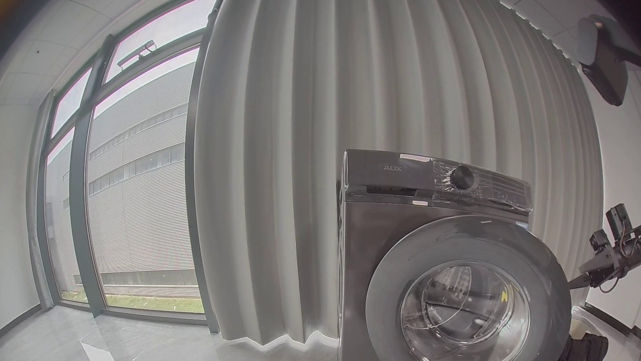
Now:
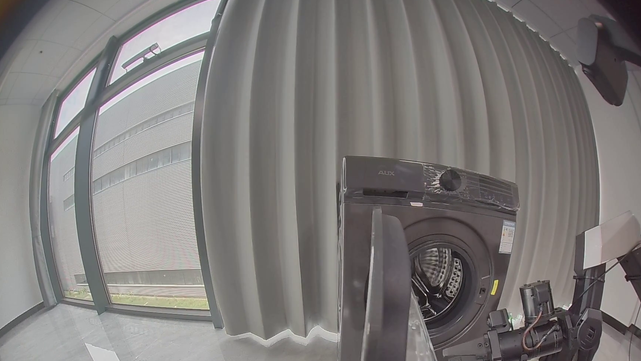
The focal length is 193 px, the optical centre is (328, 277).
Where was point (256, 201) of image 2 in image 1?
[251, 200]
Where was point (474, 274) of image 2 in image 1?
[485, 279]
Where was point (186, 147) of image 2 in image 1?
[183, 146]
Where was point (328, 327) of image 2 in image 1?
[328, 332]
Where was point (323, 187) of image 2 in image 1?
[323, 185]
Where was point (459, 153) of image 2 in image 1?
[465, 150]
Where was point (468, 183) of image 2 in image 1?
[480, 181]
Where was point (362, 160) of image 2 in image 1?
[366, 154]
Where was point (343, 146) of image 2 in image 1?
[343, 144]
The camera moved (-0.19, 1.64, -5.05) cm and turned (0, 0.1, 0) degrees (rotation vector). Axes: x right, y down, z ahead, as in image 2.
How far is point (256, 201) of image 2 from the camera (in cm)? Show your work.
Same point in image 1: (251, 200)
Lens distortion: small
Corrected for the turn = (251, 200) rotated by (0, -0.1, 0) degrees = (251, 200)
Disparity in x = 251 - 256 = -5 px, too small to triangulate
Depth ≈ 82.7 cm
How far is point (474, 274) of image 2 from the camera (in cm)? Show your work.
Same point in image 1: (485, 279)
Lens distortion: too large to triangulate
Depth ≈ 53.5 cm
